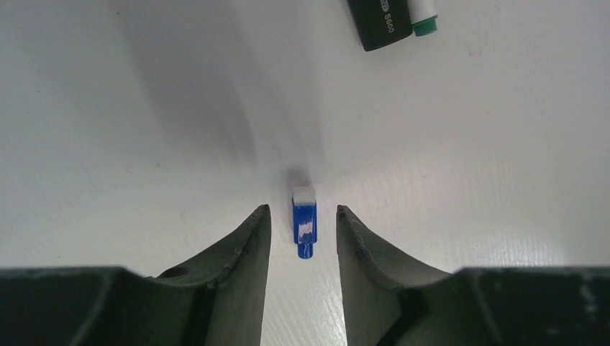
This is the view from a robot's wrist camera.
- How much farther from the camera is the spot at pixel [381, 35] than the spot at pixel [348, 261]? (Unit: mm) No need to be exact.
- 41 millimetres
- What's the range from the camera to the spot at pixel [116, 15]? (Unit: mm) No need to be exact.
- 139 millimetres
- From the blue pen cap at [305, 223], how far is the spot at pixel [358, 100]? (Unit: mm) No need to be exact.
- 70 millimetres
